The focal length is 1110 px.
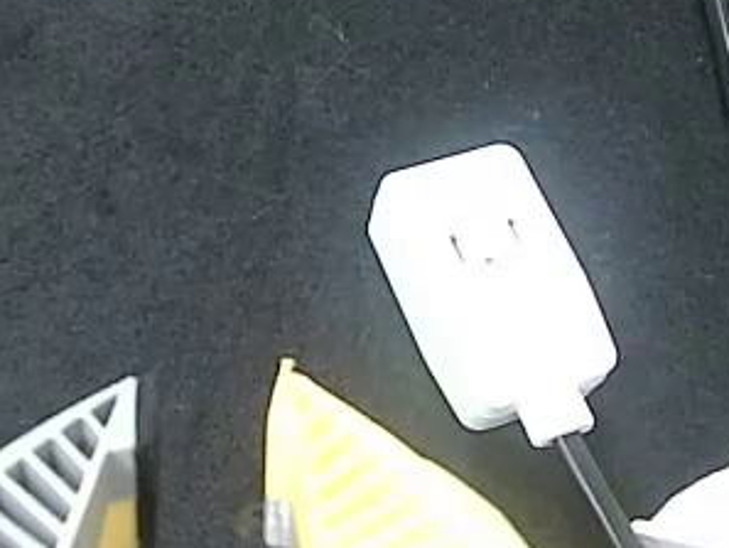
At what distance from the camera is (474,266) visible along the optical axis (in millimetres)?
210

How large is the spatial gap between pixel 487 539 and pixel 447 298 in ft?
0.347

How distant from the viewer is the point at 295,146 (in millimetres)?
238

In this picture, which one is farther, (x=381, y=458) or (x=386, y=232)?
(x=386, y=232)

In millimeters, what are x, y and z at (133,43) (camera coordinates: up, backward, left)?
(52, -244, 51)

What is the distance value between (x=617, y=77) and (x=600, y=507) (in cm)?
10.2

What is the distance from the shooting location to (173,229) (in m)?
0.226

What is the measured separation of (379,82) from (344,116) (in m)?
0.012

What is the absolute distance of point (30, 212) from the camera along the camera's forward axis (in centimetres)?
22.3

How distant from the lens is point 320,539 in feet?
0.342

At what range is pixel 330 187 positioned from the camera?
0.772 ft

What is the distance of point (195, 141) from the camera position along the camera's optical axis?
236 millimetres

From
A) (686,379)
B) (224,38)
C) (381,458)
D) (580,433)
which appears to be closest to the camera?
(381,458)

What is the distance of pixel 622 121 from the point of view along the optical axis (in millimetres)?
252

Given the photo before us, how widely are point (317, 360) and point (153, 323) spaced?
0.033 metres

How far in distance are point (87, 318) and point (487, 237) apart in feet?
0.258

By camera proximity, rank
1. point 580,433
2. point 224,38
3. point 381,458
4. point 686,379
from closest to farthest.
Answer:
1. point 381,458
2. point 580,433
3. point 686,379
4. point 224,38

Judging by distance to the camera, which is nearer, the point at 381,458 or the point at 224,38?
the point at 381,458

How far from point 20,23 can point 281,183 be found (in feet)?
0.233

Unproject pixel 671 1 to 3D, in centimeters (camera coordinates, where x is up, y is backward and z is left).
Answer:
(6.3, -26.8, -7.0)

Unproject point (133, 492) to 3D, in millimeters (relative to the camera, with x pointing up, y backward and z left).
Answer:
(-24, -122, 25)

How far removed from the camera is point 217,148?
0.236m

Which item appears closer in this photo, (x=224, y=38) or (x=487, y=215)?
(x=487, y=215)
